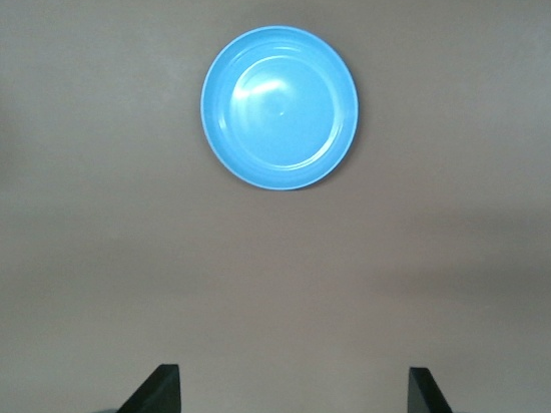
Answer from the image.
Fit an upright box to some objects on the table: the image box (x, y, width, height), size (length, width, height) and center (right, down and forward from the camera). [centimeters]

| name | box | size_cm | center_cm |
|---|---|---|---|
| blue plate | [201, 26, 157, 164] | [19.5, 19.5, 1.6] | [0.6, -12.3, 51.6] |

